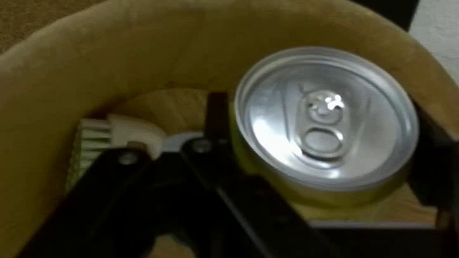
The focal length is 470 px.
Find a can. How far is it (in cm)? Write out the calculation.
Pixel: (326, 119)
Endpoints: (236, 125), (418, 125)
Apparent size = 418 - 236 = 182 px
Actual size ≈ 5.5 cm
Distance = focal length × actual size / apparent size = 470 × 5.5 / 182 = 14.2 cm
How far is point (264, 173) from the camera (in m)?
0.137
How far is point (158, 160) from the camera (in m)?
0.123
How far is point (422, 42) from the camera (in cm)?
37.9
